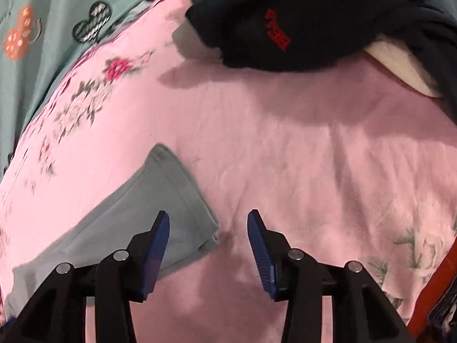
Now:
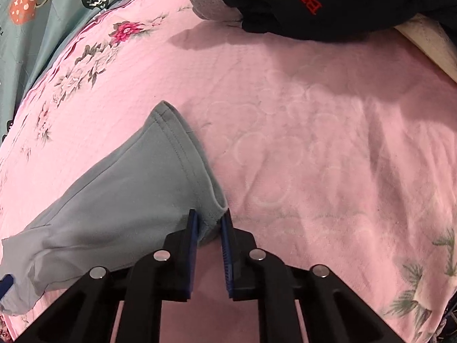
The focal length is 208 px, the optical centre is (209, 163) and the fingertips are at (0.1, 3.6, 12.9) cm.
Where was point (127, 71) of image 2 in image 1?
[123, 111]
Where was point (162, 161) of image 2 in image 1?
[162, 194]
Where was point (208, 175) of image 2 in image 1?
[203, 202]
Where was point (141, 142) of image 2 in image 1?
[142, 179]
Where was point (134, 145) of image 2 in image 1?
[136, 182]
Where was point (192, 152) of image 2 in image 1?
[187, 185]
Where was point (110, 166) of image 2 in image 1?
[118, 200]
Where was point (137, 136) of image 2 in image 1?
[139, 174]
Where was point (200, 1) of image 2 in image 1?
[184, 44]
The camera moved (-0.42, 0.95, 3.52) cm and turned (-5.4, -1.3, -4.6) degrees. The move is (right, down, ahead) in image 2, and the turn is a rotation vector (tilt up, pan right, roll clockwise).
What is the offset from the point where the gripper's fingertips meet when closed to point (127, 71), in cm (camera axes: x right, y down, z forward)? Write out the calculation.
Same point in image 1: (123, 111)
Lens distortion: too large to triangulate
Estimated depth ≈ 25.7 cm
Right of the camera ≈ -11.7 cm
Down from the camera ≈ -13.0 cm
From the fingertips = (right, down, depth) − fingertips = (-11.7, -13.0, 25.7) − (0.1, 3.6, 12.9) = (-11.8, -16.6, 12.8) cm
Would closing now pinch that exact spot? no
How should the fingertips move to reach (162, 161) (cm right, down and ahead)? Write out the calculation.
Same point in image 1: (162, 194)
Lens distortion: small
With the camera's turn undone = (162, 194) rotated by (5.4, 1.3, 4.6) degrees = (166, 170)
Disparity in y = 170 − 161 = 9 px, too small to triangulate
Estimated depth ≈ 15.3 cm
Right of the camera ≈ -3.6 cm
Down from the camera ≈ -0.1 cm
From the fingertips = (right, down, depth) − fingertips = (-3.6, -0.1, 15.3) − (0.1, 3.6, 12.9) = (-3.7, -3.7, 2.4) cm
Would closing now pinch that exact spot? no
